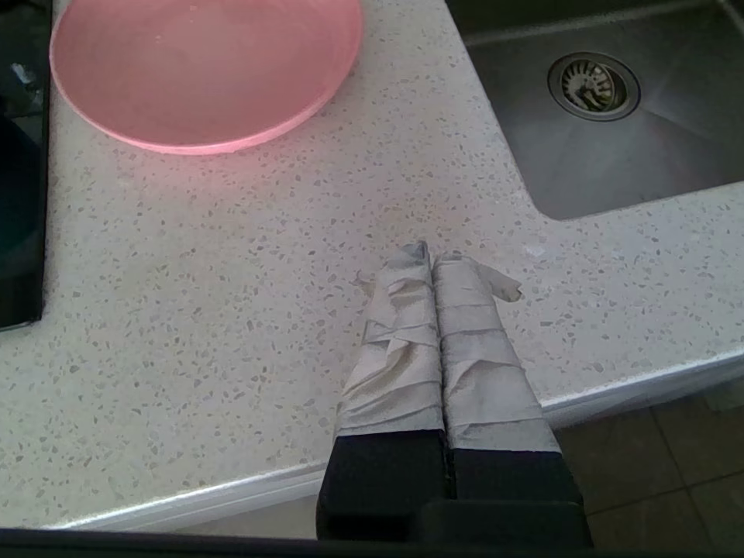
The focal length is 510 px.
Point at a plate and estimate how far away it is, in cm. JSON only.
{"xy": [206, 70], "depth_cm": 34.2}
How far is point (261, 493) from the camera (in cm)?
26.4
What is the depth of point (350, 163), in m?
0.321
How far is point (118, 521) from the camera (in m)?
0.240
